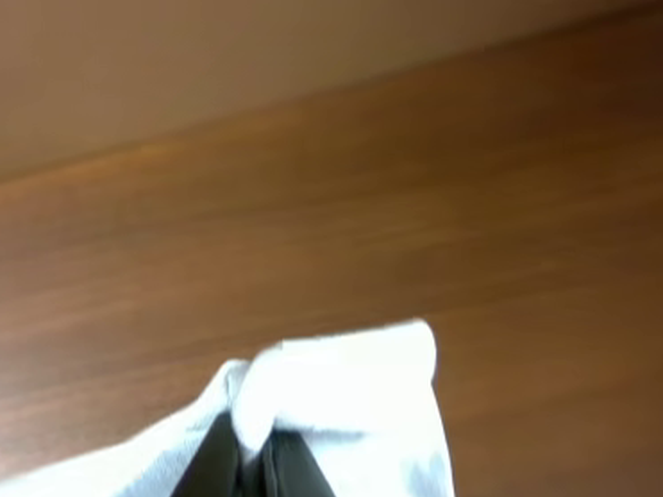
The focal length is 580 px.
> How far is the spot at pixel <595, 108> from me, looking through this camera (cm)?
Around 58.4 centimeters
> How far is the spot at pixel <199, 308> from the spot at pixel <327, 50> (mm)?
Around 267 millimeters
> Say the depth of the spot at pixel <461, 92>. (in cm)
Around 59.4 centimeters
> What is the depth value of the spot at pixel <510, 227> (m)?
Around 0.539 meters
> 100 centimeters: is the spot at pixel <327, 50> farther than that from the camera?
No
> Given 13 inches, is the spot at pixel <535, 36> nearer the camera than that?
No
